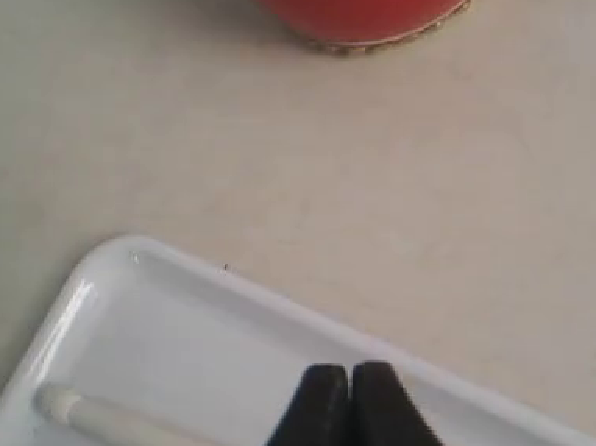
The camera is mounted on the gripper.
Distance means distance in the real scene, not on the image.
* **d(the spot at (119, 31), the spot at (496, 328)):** 0.255 m
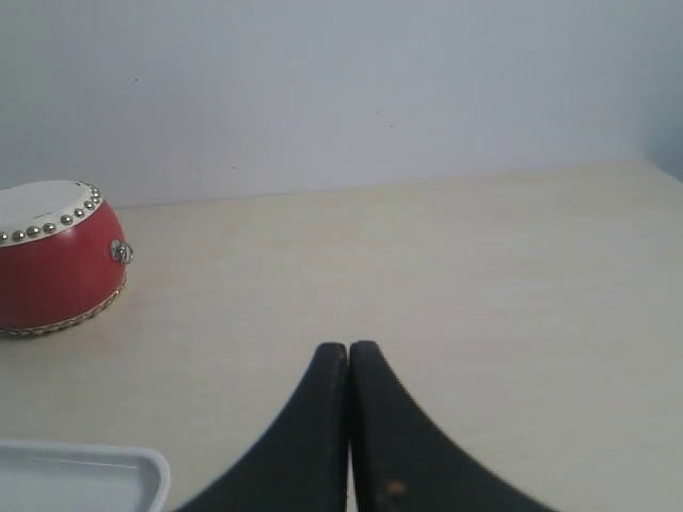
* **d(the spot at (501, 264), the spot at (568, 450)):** 0.206 m
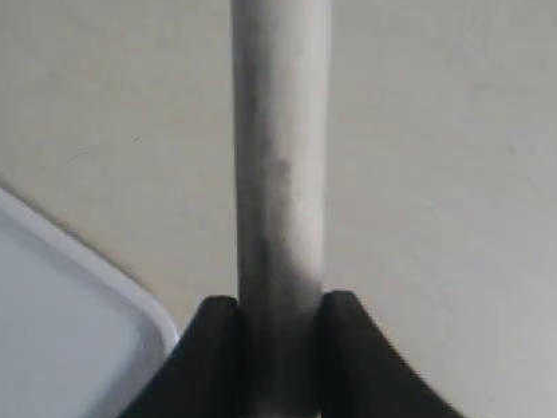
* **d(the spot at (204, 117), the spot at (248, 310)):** 0.165 m
